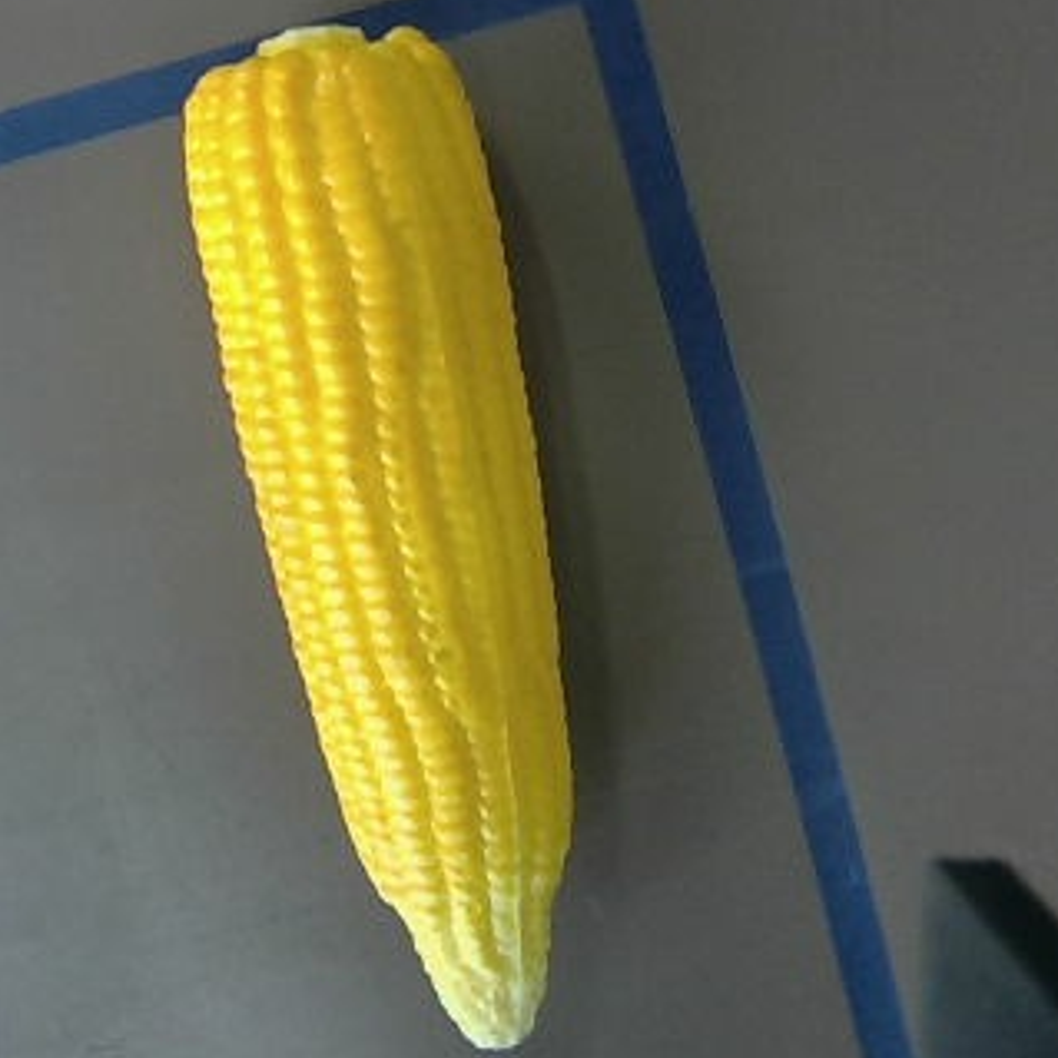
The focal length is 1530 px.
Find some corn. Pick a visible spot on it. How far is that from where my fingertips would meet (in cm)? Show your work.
Where the fingertips would meet: at (439, 901), depth ≈ 16.0 cm
Corn: at (396, 512), depth ≈ 24.6 cm
Forward = object depth - fingertip depth = 24.6 - 16.0 = 8.6 cm
Right of the fingertips ≈ -0.1 cm
Down from the fingertips ≈ -3.1 cm
Total distance = √(forward² + right² + down²) = √(8.6² + (-0.1)² + (-3.1)²) = 9.1 cm
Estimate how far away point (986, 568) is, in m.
0.293
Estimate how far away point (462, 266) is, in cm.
24.7
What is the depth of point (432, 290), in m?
0.244
